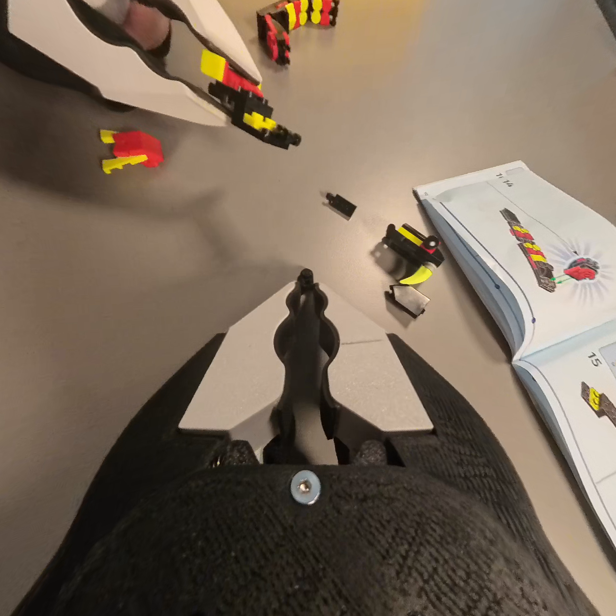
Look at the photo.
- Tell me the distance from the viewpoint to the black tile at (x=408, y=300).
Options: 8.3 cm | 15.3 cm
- 15.3 cm
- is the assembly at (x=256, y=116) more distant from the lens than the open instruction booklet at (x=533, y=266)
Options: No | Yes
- No
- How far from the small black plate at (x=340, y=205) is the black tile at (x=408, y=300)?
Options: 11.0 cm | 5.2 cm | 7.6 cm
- 7.6 cm
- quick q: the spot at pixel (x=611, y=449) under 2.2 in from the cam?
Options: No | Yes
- No
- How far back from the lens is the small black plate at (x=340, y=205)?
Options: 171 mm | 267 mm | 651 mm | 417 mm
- 171 mm
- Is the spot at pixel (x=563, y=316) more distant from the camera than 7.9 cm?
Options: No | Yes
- Yes
